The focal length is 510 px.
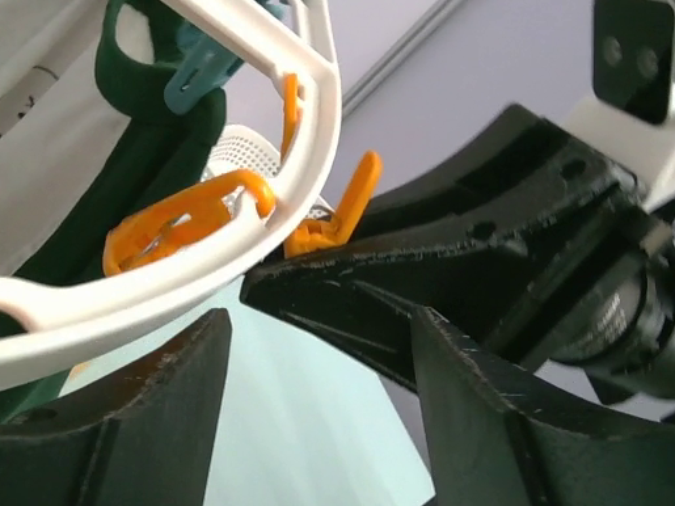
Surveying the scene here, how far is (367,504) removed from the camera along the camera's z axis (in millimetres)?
722

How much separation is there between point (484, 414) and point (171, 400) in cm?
5.6

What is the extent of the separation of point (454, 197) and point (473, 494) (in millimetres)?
111

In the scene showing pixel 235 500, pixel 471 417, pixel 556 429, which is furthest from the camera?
pixel 235 500

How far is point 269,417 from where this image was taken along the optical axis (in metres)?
0.668

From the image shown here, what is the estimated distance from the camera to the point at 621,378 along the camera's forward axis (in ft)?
0.696

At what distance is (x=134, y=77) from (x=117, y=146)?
0.030 meters

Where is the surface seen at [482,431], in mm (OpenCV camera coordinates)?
(24, 29, 85)

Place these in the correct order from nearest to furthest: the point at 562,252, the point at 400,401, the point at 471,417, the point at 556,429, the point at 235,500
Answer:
the point at 556,429, the point at 471,417, the point at 562,252, the point at 235,500, the point at 400,401

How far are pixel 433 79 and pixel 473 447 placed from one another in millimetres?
1029

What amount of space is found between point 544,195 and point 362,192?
0.056 meters

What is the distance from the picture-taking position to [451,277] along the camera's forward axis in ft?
0.518

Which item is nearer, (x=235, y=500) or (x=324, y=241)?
(x=324, y=241)

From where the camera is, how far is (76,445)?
6.0 cm

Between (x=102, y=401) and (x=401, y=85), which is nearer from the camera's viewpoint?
(x=102, y=401)

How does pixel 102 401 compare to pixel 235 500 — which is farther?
pixel 235 500

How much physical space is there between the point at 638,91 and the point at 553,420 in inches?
5.99

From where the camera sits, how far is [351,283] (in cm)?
16.1

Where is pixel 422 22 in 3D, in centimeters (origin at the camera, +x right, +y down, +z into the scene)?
(16.4, -45.0, 102.9)

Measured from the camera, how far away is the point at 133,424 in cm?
7.7

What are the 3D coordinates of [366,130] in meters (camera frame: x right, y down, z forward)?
(0.057, -0.258, 1.111)

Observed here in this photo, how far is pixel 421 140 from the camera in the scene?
103.8 cm

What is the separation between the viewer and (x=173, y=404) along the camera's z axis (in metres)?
0.096
